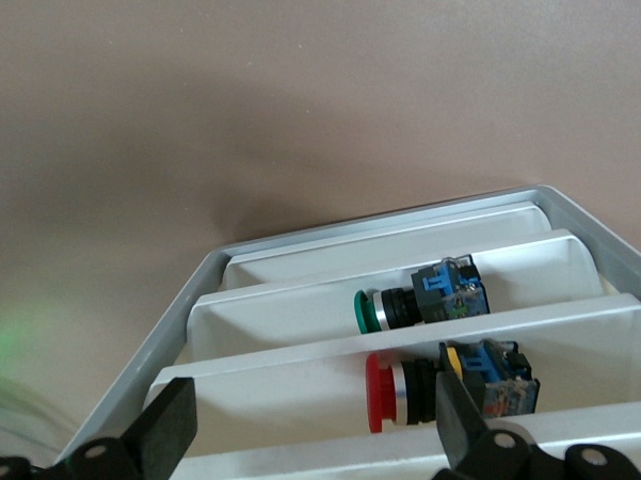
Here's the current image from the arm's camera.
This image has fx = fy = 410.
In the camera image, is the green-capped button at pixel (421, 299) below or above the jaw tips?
above
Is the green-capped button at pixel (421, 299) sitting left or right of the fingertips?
right
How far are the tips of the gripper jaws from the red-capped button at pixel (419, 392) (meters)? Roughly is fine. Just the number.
0.05
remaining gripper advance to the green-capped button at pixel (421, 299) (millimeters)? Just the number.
75
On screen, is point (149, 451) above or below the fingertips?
below
